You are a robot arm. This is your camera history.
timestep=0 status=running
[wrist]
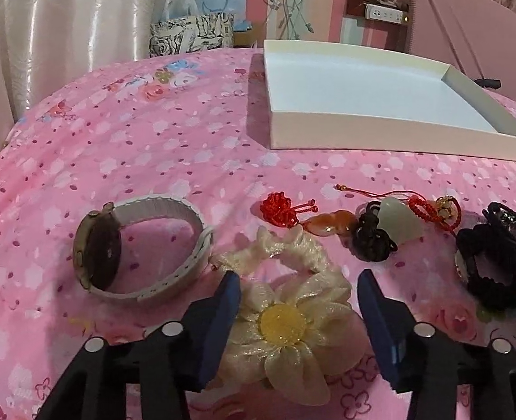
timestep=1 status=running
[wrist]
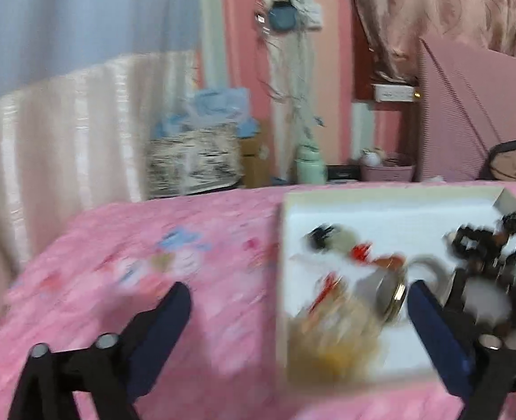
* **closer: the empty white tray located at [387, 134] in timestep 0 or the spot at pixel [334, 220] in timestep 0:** spot at pixel [334, 220] in timestep 0
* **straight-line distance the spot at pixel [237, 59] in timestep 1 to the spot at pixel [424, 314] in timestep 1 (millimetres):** 972
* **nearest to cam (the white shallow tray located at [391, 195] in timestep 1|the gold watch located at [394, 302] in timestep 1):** gold watch
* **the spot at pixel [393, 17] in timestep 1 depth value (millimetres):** 698
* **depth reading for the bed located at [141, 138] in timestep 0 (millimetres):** 227
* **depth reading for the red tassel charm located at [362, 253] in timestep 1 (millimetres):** 265
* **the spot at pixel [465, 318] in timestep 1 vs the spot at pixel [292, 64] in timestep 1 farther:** spot at pixel [292, 64] in timestep 1
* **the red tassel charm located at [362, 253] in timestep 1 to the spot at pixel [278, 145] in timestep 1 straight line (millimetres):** 804
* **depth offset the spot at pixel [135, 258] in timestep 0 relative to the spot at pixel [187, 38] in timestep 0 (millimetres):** -407
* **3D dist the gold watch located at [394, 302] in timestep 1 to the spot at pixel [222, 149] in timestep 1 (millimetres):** 525
